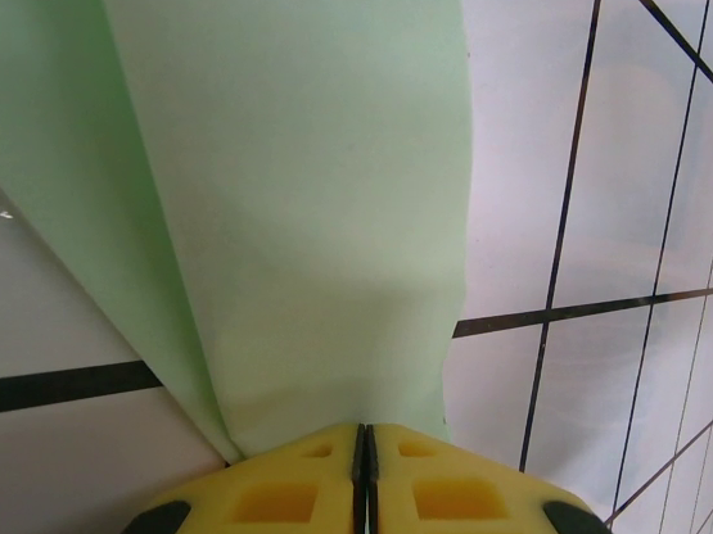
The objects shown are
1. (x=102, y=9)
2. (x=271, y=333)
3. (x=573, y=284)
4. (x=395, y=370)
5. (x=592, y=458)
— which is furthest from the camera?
(x=592, y=458)

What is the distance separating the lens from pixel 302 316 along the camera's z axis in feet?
0.283

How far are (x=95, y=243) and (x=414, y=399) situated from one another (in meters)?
0.073

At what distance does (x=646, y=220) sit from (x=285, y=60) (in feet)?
0.556

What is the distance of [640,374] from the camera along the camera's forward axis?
0.221 meters

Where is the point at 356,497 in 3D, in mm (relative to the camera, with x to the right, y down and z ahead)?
(0, 32, 70)

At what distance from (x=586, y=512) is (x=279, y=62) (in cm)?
7.4

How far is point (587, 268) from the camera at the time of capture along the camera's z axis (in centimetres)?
16.1

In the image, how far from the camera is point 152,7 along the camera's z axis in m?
0.061

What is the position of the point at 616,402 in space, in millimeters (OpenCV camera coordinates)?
(105, 55, 204)

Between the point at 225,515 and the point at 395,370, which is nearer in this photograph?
the point at 225,515

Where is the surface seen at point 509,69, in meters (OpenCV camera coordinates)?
(0.034, -0.044, 0.112)

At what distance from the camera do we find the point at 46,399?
0.192 ft

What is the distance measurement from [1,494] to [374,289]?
0.205 feet

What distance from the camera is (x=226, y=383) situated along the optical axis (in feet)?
0.256

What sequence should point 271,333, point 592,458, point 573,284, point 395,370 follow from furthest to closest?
point 592,458
point 573,284
point 395,370
point 271,333

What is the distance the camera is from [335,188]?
8.7cm

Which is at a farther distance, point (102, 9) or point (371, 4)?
point (371, 4)

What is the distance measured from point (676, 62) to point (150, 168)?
0.660 ft

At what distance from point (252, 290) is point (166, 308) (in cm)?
1.4

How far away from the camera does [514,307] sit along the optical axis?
132mm

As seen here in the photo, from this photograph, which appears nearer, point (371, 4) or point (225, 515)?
point (225, 515)

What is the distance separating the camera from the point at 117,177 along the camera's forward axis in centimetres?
6.2
